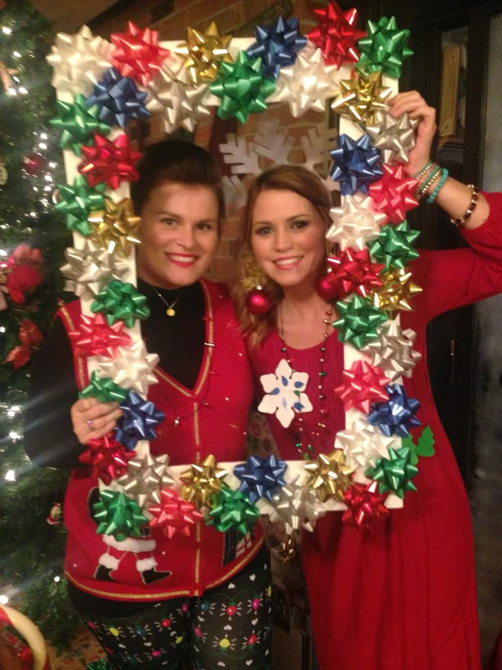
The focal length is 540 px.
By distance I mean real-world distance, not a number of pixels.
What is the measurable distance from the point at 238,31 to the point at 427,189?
0.59 meters

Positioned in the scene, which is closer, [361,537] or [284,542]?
[361,537]

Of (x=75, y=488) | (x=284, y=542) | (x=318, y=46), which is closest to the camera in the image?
(x=318, y=46)

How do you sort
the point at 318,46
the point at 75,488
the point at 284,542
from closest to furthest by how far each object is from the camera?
1. the point at 318,46
2. the point at 75,488
3. the point at 284,542

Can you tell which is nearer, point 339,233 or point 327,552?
point 339,233

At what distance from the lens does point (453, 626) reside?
42.0 inches

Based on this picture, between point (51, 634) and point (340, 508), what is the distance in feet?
4.45

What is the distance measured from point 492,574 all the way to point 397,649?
594 mm

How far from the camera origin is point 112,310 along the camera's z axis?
0.84 m

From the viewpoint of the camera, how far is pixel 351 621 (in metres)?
1.10

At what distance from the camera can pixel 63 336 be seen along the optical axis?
0.94 meters

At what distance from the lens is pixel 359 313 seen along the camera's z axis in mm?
875

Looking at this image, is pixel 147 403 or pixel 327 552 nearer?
pixel 147 403

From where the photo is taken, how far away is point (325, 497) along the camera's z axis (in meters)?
0.90

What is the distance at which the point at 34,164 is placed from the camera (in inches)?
55.3

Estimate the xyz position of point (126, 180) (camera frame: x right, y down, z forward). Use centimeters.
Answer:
(-19, -24, 83)

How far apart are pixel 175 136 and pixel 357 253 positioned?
0.34 m

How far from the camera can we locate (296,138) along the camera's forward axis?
88 cm

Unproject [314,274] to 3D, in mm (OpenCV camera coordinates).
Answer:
(109, -104, 923)

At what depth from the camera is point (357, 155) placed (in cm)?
83

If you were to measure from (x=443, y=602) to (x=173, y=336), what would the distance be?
0.75m

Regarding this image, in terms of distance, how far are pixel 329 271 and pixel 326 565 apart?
626 millimetres

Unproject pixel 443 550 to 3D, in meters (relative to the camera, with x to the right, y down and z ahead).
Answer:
(0.38, 0.42, 1.05)
